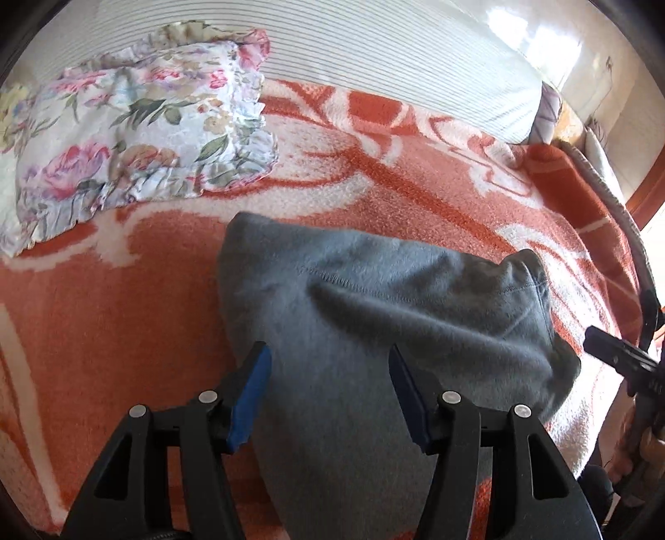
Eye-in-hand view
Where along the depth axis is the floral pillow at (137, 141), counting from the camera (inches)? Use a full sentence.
Along the camera's viewing axis, the floral pillow at (137, 141) is 7.9 in out.
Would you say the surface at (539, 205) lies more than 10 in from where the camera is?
Yes
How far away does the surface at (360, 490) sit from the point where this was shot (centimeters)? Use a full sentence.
The camera is separated from the surface at (360, 490) by 10.4 cm.
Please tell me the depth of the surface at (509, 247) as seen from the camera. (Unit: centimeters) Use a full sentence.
From where the picture was taken, the surface at (509, 247) is about 31.5 cm away.
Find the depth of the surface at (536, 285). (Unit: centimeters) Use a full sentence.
From the viewpoint of this photo, the surface at (536, 285) is 19.4 cm away.
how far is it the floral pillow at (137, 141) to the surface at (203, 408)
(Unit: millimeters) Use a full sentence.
The direct distance between the floral pillow at (137, 141) and the surface at (203, 408) works out to 300 mm.
